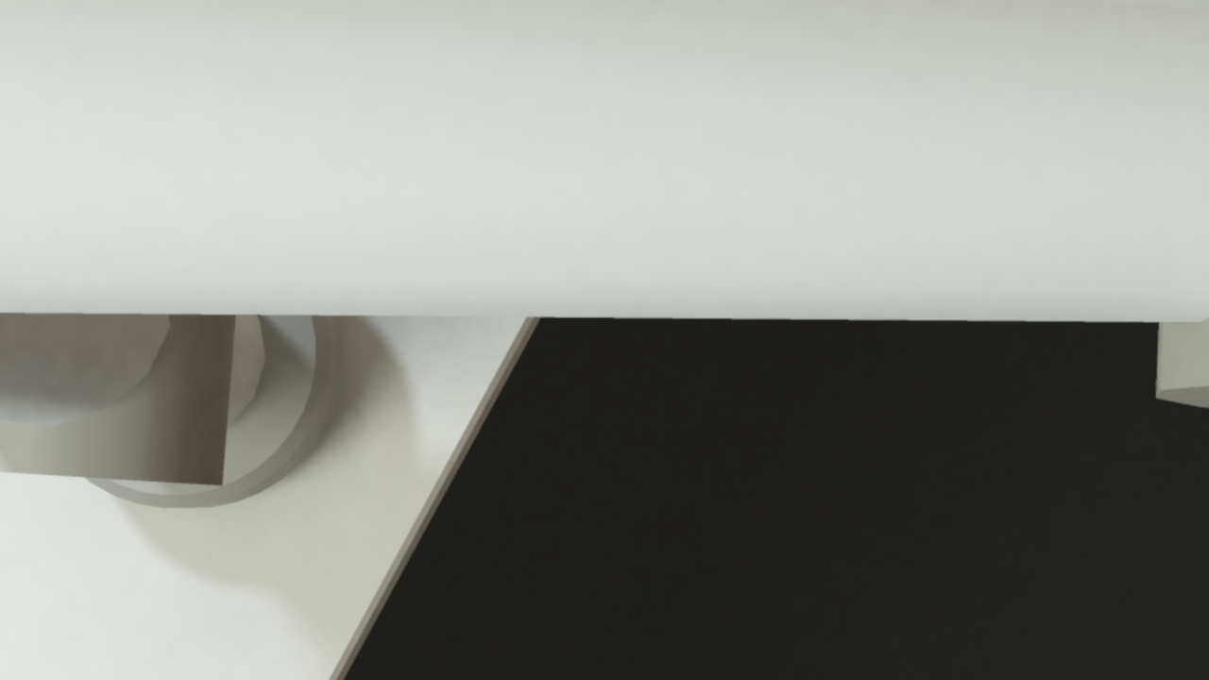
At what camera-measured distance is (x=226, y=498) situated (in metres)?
0.587

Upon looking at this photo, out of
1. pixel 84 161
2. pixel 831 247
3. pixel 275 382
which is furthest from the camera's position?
pixel 275 382

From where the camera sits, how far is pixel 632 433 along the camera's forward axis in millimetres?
1422

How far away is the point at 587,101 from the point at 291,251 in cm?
3.6

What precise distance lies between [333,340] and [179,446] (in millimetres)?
130

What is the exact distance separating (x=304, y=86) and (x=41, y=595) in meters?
0.455

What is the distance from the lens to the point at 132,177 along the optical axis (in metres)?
0.198

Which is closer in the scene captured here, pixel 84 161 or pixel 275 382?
pixel 84 161

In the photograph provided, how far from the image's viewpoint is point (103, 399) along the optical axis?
455 mm

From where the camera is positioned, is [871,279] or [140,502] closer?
[871,279]

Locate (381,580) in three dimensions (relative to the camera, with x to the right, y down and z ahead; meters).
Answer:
(-0.071, 0.077, 0.616)

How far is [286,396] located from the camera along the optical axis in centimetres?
58.6

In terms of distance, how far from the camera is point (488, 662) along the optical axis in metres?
1.408

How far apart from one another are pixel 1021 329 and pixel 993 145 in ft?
4.066

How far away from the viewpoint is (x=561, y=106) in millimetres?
206

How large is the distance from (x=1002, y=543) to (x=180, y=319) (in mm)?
1033

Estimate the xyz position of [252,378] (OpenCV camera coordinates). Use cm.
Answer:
(-10.5, 1.1, 57.6)

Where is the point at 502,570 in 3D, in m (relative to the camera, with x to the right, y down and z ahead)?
(-0.075, 0.169, 1.414)

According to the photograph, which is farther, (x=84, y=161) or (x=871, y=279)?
(x=871, y=279)

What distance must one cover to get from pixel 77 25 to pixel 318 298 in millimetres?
42

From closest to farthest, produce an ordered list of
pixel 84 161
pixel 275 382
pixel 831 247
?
pixel 84 161
pixel 831 247
pixel 275 382

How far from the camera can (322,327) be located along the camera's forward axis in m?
0.590

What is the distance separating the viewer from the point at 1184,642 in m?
1.409
